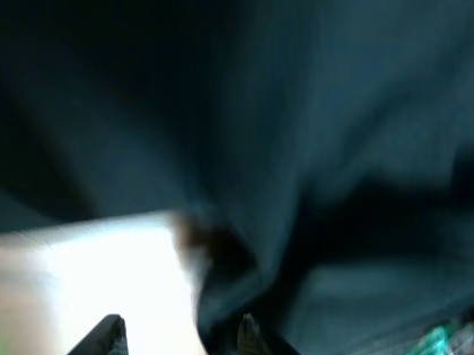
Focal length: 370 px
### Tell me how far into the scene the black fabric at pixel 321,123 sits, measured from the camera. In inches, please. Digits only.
5.2

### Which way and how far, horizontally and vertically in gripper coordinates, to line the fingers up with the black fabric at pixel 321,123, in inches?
right by 2.0 / up by 1.6

